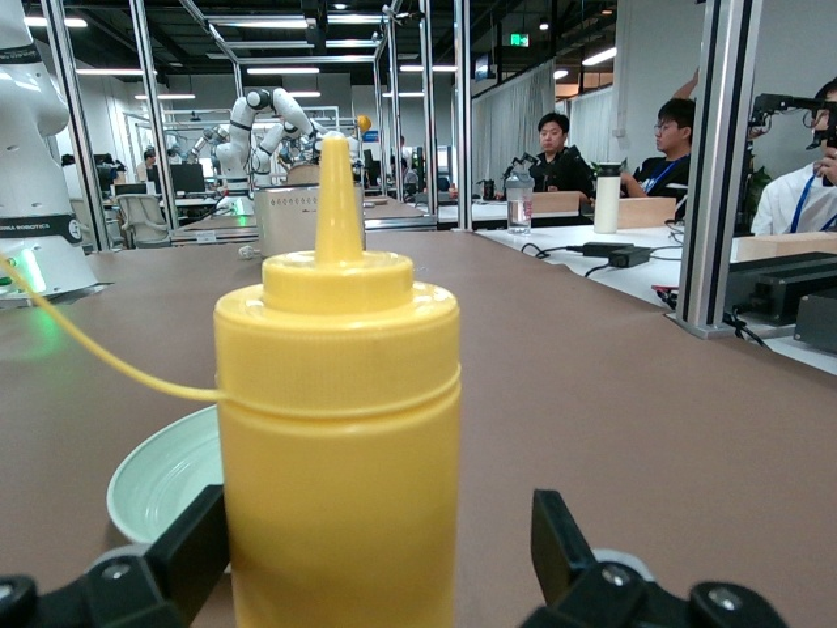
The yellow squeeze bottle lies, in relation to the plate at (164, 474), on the right side of it in the image.
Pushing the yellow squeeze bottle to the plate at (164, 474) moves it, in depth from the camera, farther
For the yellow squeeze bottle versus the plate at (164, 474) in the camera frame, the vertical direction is up.
